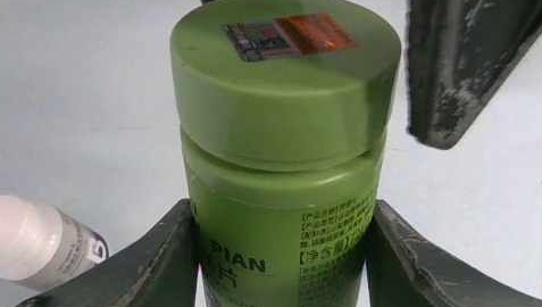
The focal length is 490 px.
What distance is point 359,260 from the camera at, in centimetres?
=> Roughly 12.9 centimetres
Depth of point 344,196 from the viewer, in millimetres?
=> Roughly 106 millimetres
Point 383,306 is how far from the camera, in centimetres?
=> Roughly 12.5 centimetres
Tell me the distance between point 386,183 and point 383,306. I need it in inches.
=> Roughly 8.6 inches
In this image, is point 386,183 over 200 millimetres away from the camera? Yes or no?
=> Yes
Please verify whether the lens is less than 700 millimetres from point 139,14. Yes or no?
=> Yes
